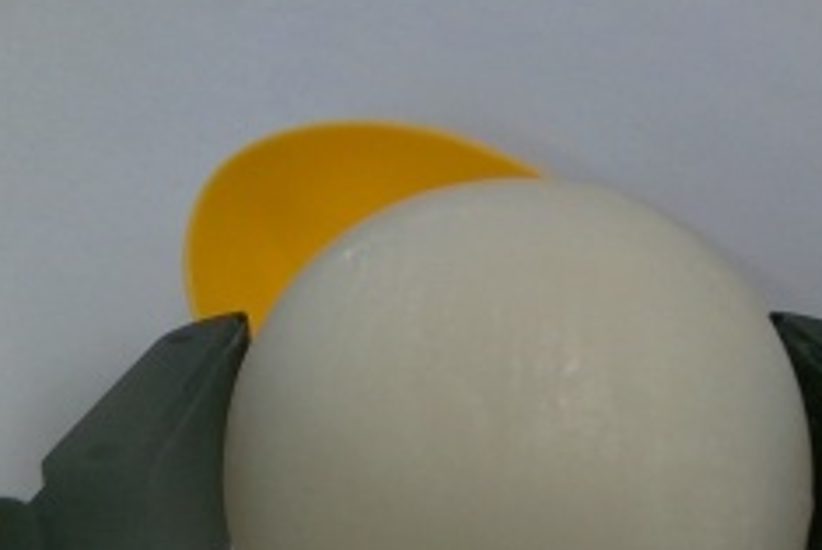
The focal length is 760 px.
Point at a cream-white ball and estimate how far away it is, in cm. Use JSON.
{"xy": [519, 453], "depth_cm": 7.1}
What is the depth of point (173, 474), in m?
0.071
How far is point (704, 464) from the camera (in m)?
0.073
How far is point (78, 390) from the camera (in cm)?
21.0
